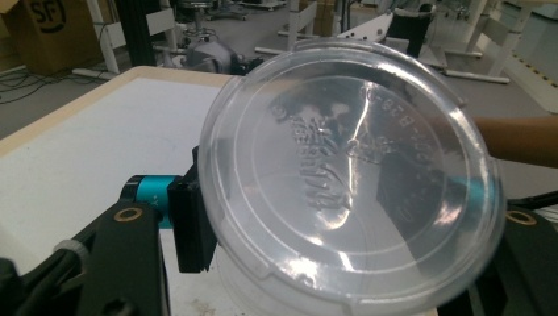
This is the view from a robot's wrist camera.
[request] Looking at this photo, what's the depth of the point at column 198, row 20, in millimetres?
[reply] 2732
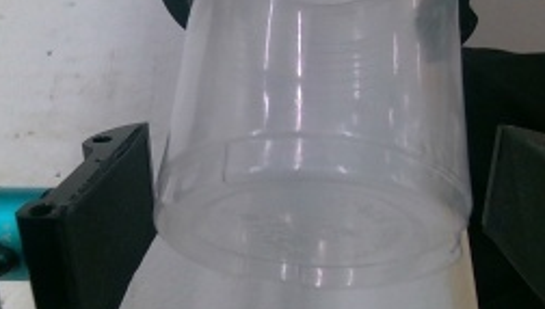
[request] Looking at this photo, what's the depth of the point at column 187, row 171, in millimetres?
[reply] 83
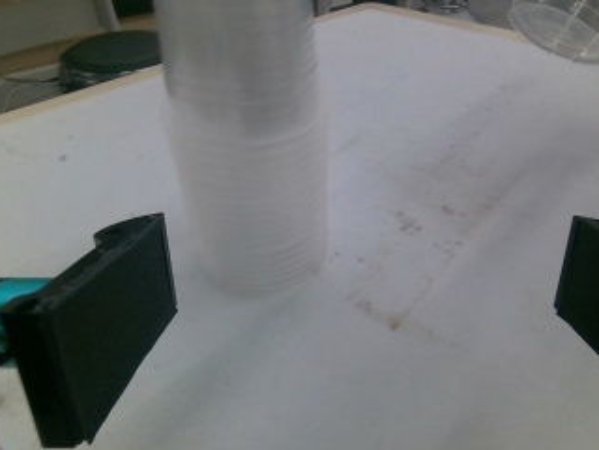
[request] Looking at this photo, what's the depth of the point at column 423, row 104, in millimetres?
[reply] 380
